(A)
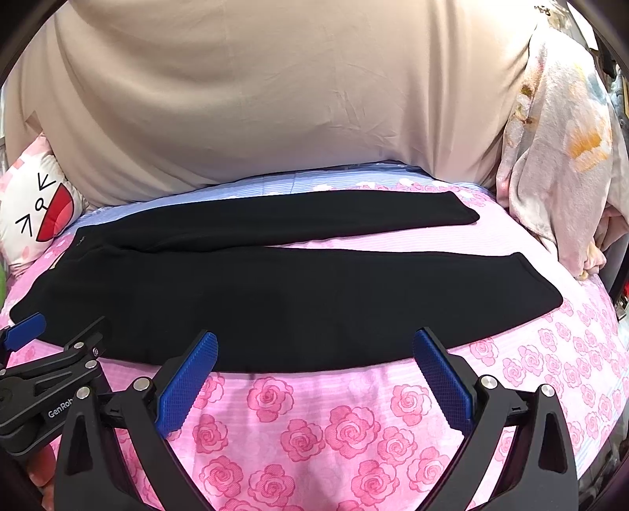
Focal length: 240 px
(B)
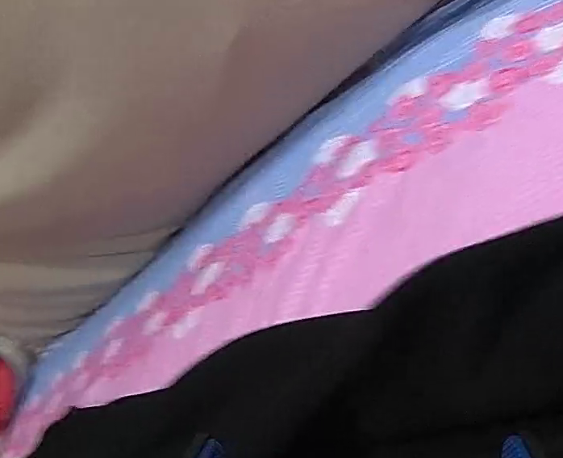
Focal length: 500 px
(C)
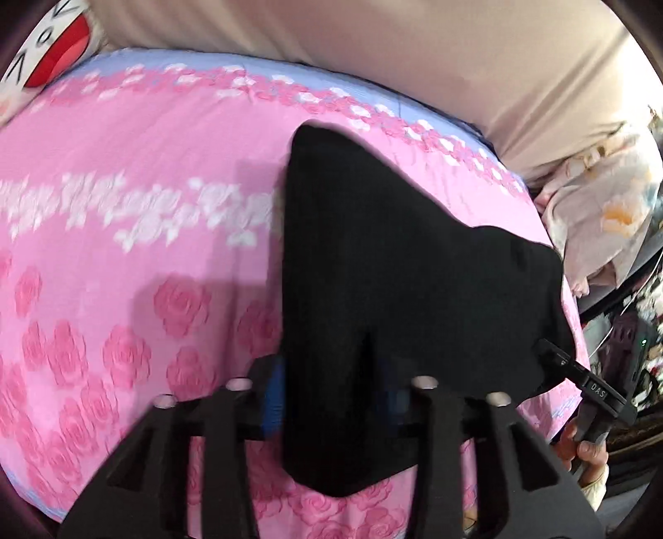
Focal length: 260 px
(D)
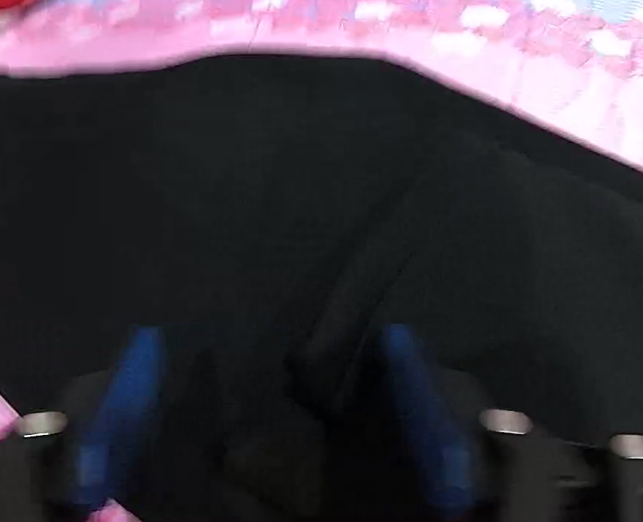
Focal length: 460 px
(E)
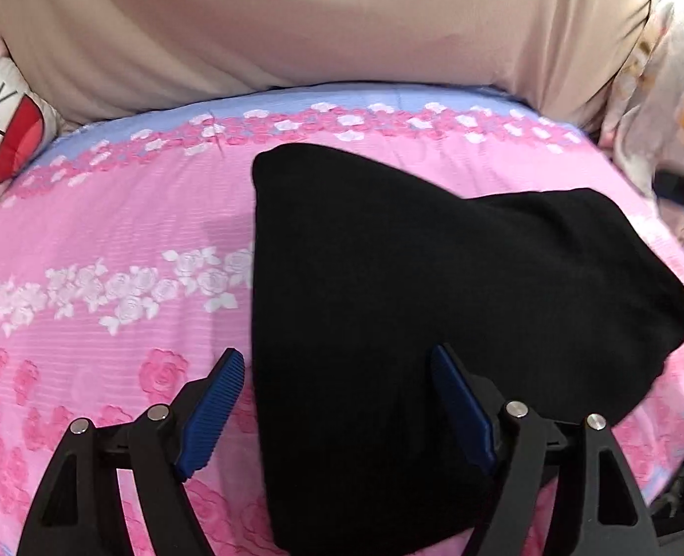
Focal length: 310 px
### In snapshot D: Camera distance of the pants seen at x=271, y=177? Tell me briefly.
Looks like 203 mm.

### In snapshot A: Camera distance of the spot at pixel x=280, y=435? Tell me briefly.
Roughly 196 mm.

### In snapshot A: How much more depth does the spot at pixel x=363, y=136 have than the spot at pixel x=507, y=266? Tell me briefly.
By about 125 mm.

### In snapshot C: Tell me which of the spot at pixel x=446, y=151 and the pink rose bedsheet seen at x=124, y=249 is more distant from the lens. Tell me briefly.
Farther: the spot at pixel x=446, y=151

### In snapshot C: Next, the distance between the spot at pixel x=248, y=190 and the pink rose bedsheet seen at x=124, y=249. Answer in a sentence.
I'd say 108 mm.

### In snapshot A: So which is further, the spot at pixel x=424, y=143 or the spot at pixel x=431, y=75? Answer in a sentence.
The spot at pixel x=424, y=143 is further away.

